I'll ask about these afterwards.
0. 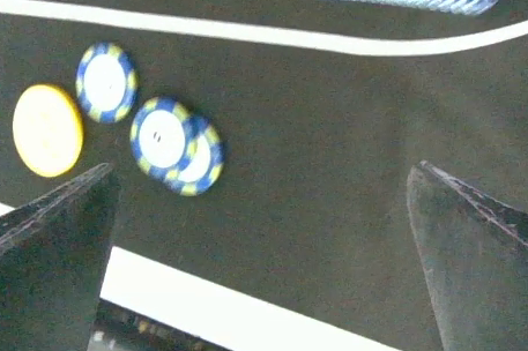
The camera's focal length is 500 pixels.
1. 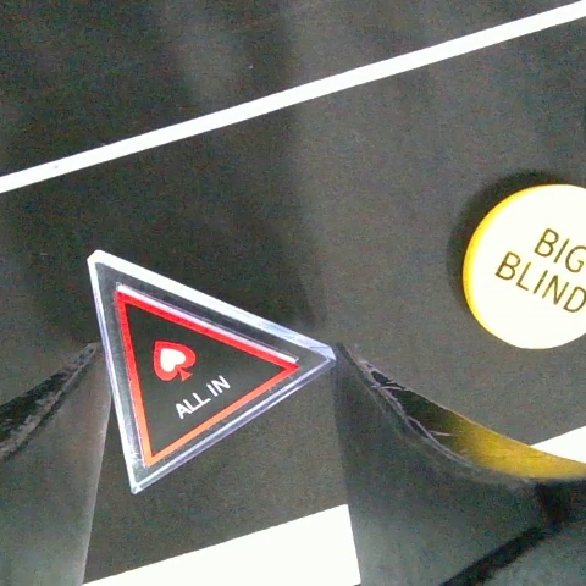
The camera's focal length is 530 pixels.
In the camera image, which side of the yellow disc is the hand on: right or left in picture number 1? Left.
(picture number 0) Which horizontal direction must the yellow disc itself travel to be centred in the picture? Right.
